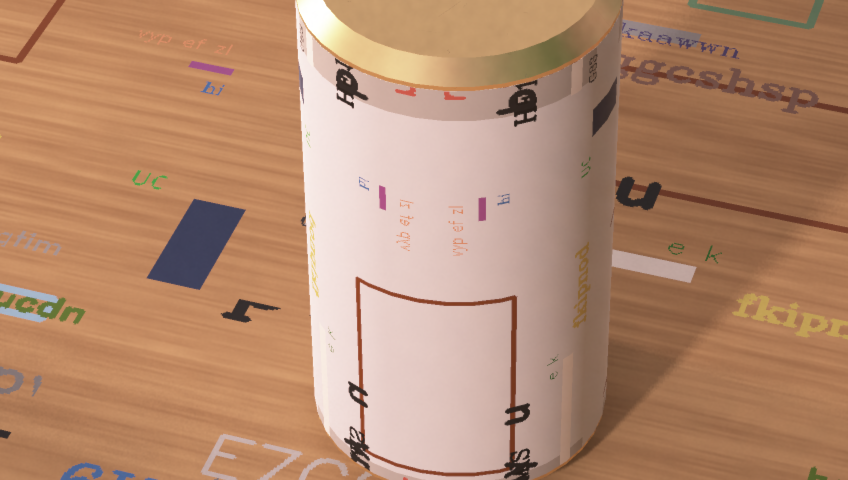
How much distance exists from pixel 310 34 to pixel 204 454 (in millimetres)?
120

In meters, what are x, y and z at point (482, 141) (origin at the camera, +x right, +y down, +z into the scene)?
(0.011, -0.019, 0.568)

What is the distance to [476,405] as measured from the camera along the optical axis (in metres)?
0.616

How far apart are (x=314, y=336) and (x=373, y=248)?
0.161 feet

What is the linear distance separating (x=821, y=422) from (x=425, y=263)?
11.7 centimetres

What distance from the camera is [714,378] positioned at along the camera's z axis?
0.667 m

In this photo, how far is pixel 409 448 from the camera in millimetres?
627

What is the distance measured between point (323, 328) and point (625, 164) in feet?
0.419

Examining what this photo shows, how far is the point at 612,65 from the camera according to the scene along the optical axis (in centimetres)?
58.1

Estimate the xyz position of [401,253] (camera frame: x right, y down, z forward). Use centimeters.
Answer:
(-0.5, 0.3, 59.0)

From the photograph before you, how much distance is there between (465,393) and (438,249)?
41 millimetres

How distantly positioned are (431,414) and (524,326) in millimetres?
31

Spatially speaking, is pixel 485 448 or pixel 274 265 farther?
pixel 274 265

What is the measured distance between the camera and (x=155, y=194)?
718mm

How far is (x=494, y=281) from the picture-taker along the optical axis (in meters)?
0.593

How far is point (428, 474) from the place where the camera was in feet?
2.069

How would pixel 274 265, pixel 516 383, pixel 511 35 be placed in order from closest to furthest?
pixel 511 35
pixel 516 383
pixel 274 265

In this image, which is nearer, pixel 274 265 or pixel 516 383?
pixel 516 383

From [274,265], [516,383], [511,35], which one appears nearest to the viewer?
[511,35]

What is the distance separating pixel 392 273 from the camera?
0.595m

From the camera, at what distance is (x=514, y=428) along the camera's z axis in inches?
24.53

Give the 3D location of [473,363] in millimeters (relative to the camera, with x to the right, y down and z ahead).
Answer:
(10, 26, 607)
